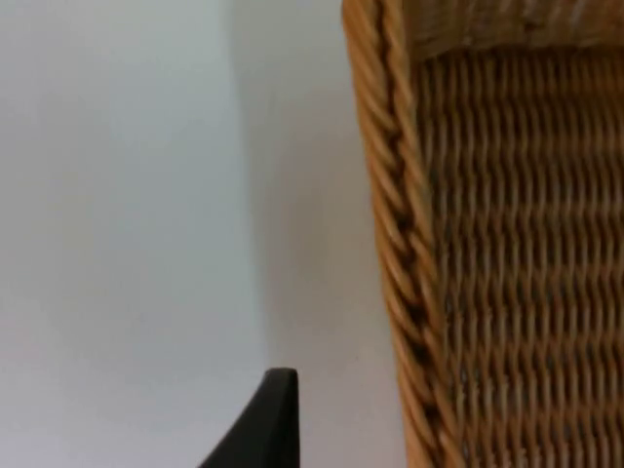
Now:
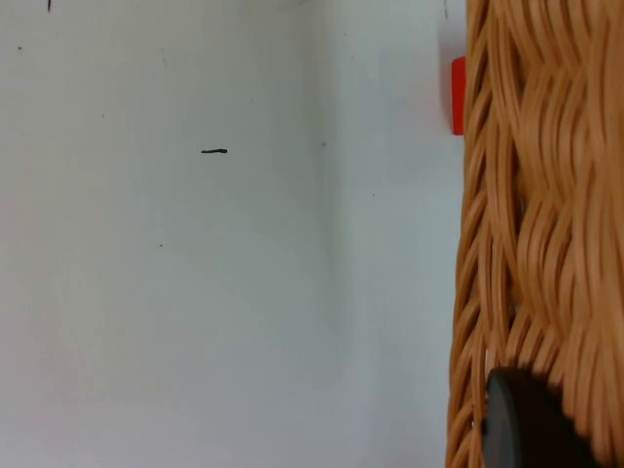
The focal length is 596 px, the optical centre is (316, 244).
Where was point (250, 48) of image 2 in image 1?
out of view
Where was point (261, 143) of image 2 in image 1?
out of view
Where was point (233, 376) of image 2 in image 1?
out of view
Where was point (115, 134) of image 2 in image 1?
out of view
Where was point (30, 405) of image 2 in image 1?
out of view
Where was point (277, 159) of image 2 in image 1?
out of view
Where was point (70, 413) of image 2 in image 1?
out of view
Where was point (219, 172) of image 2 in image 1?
out of view
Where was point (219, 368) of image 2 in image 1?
out of view
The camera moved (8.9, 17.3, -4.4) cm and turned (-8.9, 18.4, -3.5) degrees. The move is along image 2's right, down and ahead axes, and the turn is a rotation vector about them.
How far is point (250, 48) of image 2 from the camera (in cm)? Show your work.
In image 1: out of view, so can't triangulate
Estimated depth ~ 32.1 cm
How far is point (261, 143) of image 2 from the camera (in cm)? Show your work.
In image 1: out of view, so can't triangulate
Estimated depth ~ 32.8 cm
